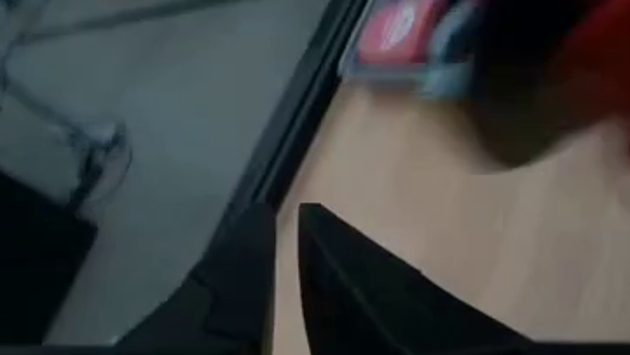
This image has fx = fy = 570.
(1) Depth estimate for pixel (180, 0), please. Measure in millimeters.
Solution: Its depth is about 2710 mm.
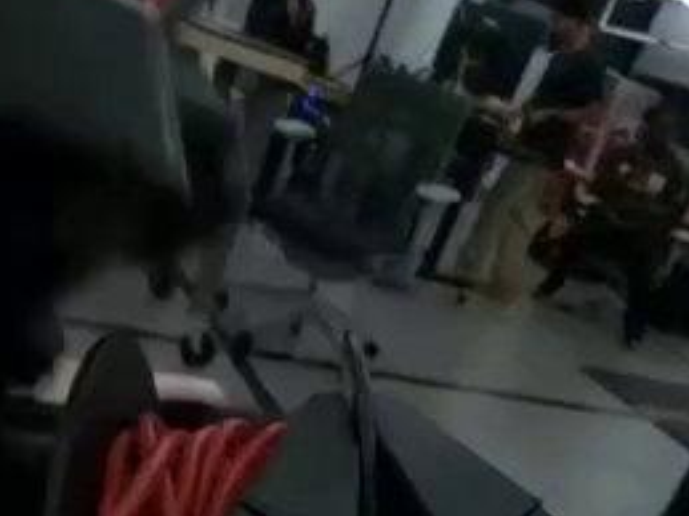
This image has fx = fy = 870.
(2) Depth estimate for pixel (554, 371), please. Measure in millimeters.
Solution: Its depth is about 4134 mm.
